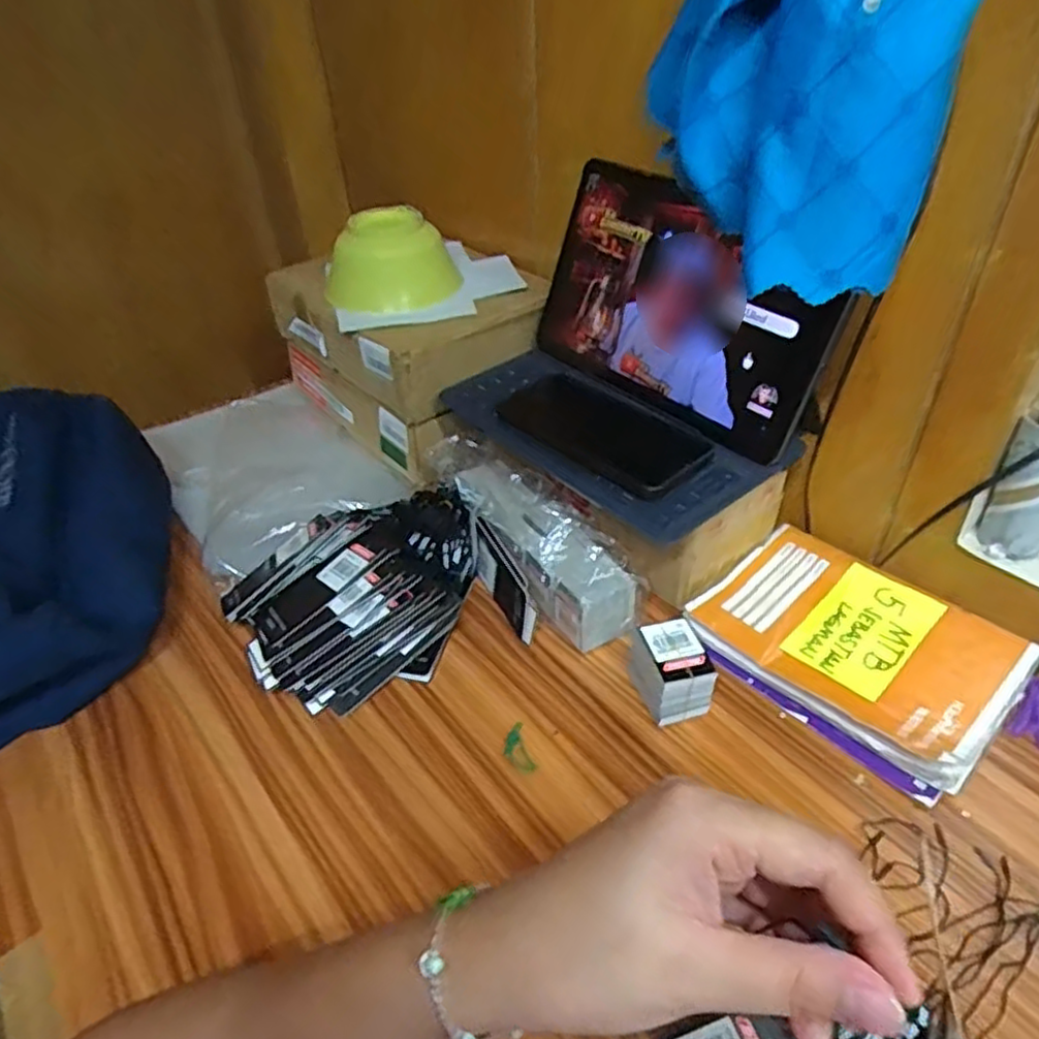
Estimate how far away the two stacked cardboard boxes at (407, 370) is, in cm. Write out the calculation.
Edge pixels: (267, 293), (548, 293)
Real span ~ 29.8 cm
Span in the image = 548 - 267 = 281 px
Focal length ~ 730 px
Depth = focal length * real span / span in the image = 730 * 29.8 / 281 = 77.4 cm
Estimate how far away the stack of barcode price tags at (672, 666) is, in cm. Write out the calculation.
Edge pixels: (648, 624), (695, 718)
Real span ~ 7.3 cm
Span in the image = sqrt((695 - 648)**2 + (718 - 624)**2) = 105 px
Depth = focal length * real span / span in the image = 730 * 7.3 / 105 = 50.8 cm
